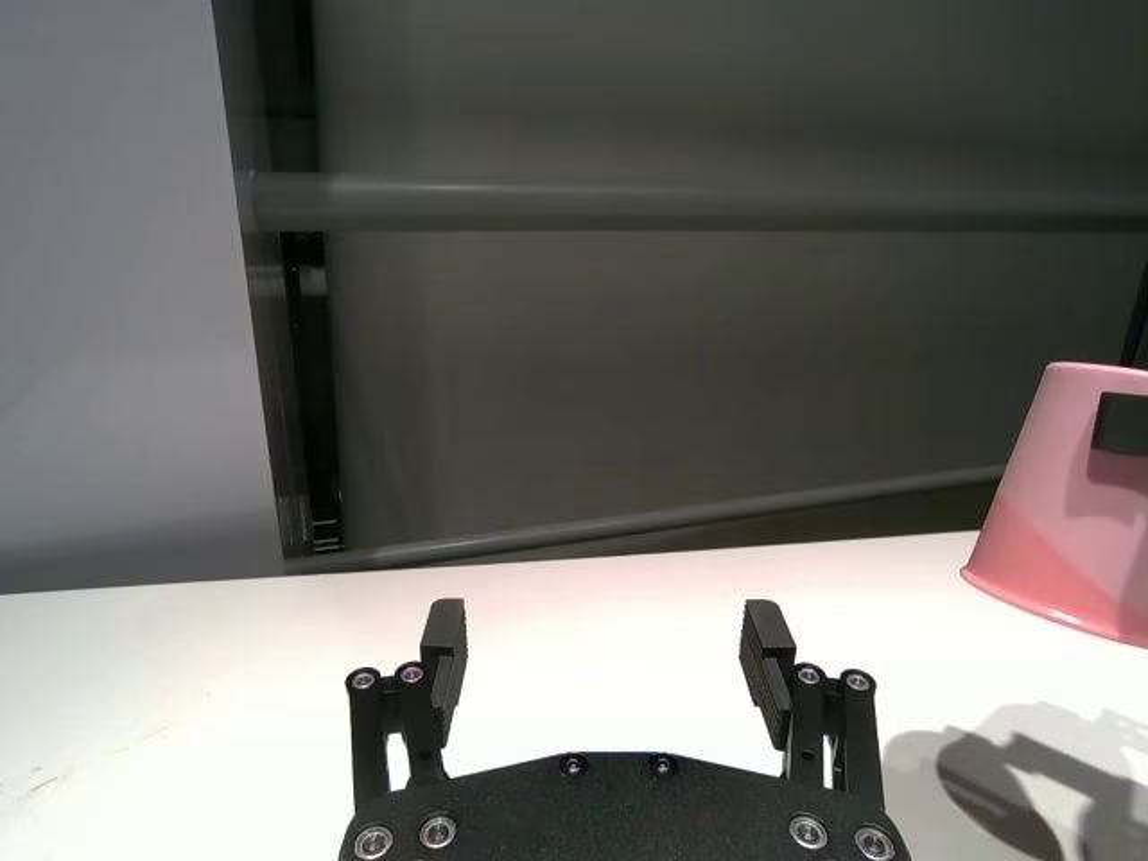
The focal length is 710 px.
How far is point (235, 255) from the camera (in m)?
0.435
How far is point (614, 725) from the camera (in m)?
0.333
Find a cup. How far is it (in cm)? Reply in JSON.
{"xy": [1077, 512], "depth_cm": 22.1}
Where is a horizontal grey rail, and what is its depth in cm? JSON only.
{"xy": [682, 201], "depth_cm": 66.4}
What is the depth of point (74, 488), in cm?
45.3
